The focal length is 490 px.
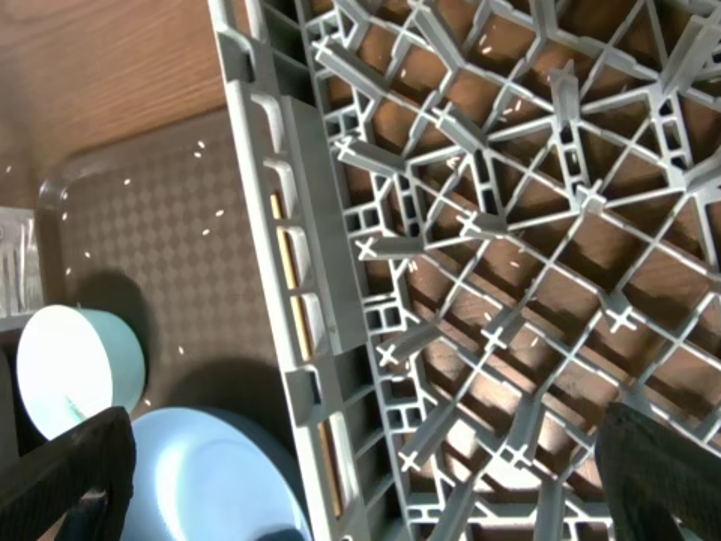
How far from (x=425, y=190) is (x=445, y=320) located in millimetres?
85

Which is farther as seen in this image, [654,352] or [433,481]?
[433,481]

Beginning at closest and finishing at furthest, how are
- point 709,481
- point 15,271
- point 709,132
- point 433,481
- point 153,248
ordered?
1. point 709,481
2. point 709,132
3. point 433,481
4. point 153,248
5. point 15,271

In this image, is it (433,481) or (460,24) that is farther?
(433,481)

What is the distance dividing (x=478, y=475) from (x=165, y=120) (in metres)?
0.37

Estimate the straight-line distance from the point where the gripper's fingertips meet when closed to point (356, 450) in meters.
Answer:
0.21

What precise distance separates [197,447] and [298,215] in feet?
0.73

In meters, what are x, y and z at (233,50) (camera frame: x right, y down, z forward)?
(-0.070, -0.122, 0.270)

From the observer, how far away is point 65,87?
46.5cm

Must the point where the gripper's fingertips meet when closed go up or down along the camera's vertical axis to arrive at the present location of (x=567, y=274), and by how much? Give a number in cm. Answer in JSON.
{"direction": "up", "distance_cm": 3.2}

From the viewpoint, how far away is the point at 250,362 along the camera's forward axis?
385 millimetres

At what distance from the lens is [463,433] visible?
31.8 centimetres

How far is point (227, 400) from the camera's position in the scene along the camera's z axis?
39.7 centimetres

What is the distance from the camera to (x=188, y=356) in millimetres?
411

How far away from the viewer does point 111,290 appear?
44.7 cm

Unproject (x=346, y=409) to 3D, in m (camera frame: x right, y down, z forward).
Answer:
(-0.008, 0.082, 0.289)

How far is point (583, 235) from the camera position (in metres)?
0.28

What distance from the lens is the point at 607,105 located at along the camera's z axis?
262mm

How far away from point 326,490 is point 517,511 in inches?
4.91

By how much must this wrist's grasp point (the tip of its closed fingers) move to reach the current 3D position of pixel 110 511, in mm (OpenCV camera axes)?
(-44, 7, -11)

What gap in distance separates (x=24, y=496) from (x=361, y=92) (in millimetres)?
300

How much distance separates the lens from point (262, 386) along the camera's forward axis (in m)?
0.38

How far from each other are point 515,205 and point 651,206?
0.233 ft

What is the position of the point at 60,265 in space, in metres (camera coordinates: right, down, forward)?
(-0.290, -0.005, 0.474)

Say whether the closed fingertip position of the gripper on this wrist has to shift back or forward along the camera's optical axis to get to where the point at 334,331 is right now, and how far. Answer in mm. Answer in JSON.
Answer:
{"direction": "forward", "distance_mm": 199}

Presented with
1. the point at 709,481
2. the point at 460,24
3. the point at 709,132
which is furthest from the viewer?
the point at 460,24
